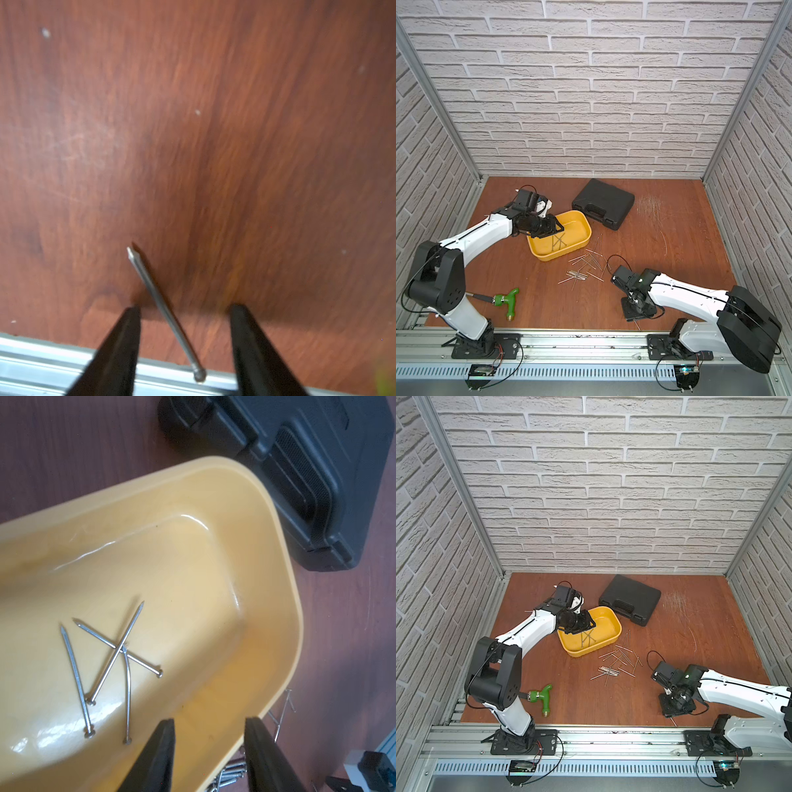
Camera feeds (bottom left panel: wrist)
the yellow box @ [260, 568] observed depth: 0.181 metres.
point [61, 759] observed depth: 0.152 metres.
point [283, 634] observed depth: 0.187 metres.
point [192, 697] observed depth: 0.192 metres.
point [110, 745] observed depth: 0.167 metres.
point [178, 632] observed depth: 0.191 metres.
